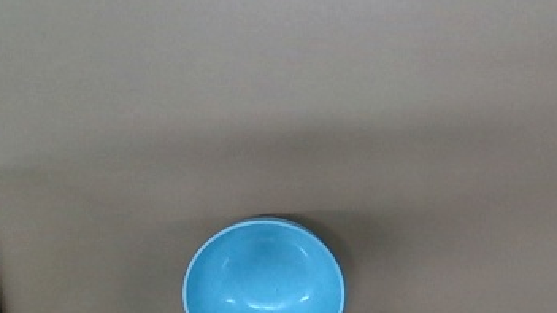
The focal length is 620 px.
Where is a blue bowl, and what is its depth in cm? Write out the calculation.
Location: (265, 285)
Opposite edges: (184, 292), (343, 292)
Size in pixels = 343 - 184 = 159 px
True size ≈ 13.4 cm
Depth = focal length × true size / size in pixels = 620 × 13.4 / 159 = 52.3 cm
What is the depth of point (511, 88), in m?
0.542
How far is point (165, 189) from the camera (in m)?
0.545
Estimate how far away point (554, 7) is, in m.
0.529
